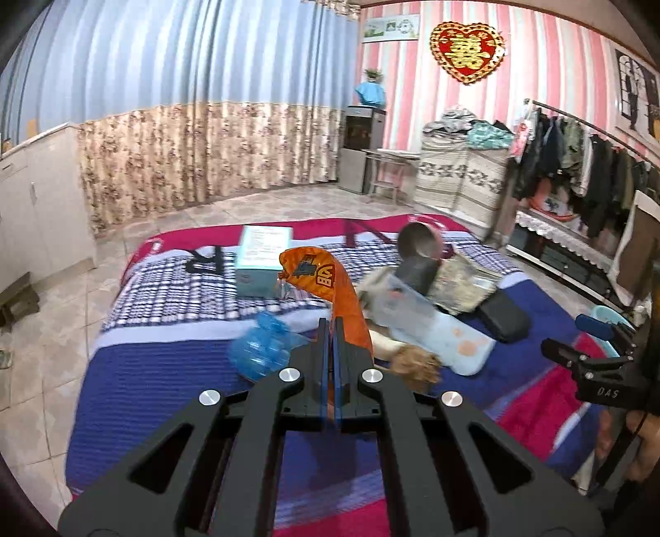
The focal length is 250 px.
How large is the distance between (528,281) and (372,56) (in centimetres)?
320.9

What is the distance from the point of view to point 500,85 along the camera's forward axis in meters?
1.556

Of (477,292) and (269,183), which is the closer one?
(477,292)

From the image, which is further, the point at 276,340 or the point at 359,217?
the point at 359,217

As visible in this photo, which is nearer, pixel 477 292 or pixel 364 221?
pixel 477 292

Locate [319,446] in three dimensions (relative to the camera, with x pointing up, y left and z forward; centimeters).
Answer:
(-14.6, 0.8, 16.5)

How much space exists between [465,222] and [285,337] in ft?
7.018

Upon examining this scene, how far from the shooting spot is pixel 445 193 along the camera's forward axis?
1959mm

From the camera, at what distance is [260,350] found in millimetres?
183

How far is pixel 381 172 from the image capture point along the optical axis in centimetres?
268.6

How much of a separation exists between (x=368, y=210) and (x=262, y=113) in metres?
1.408

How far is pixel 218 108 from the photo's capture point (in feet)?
5.827

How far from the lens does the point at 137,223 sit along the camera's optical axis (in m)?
1.662

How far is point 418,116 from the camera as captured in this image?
2313mm

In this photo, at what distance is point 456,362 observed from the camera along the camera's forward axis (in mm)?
232

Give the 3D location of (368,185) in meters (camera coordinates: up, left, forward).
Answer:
(0.877, -0.438, 2.787)

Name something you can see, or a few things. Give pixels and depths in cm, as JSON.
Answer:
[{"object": "shiny blue plastic bag", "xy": [260, 351], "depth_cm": 18.3}]

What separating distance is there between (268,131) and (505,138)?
2.183 m
